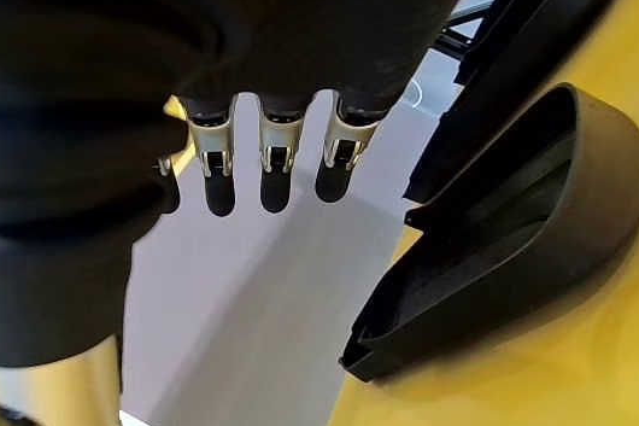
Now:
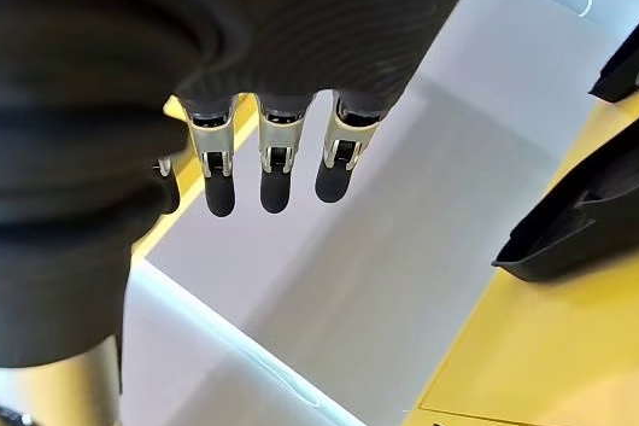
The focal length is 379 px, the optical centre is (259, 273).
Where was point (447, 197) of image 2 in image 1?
[331, 274]
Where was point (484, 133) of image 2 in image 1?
[353, 214]
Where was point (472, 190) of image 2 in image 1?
[351, 265]
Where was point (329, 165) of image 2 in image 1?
on the gripper
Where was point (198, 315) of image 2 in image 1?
hidden
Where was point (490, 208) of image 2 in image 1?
[369, 279]
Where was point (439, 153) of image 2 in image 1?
[319, 235]
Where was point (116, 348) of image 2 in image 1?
on the gripper
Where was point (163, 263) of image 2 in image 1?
hidden
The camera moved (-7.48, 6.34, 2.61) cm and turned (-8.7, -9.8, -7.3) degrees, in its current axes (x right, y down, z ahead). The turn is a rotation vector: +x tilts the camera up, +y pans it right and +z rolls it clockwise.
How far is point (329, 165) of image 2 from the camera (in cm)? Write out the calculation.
Same point in image 1: it moves with the camera, so can't triangulate
Depth by eye ≈ 16.2 cm
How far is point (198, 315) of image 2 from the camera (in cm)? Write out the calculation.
Same point in image 1: hidden, so can't triangulate
Depth by eye ≈ 73.2 cm
